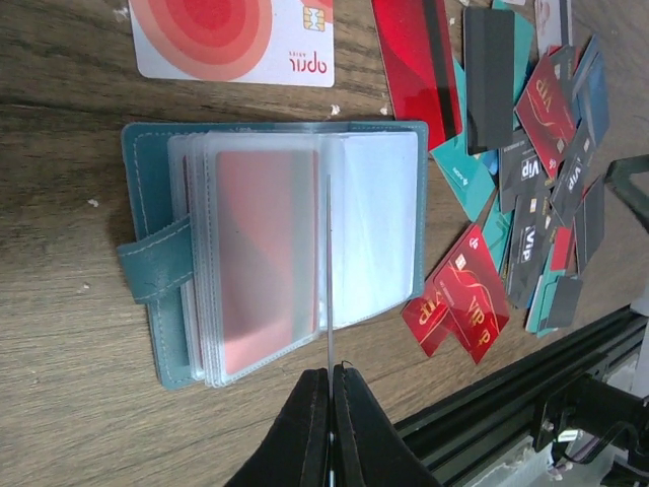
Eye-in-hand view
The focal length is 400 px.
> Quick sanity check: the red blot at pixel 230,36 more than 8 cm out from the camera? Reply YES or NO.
YES.
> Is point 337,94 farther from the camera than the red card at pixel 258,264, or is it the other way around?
point 337,94
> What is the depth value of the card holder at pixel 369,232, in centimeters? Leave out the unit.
20.2
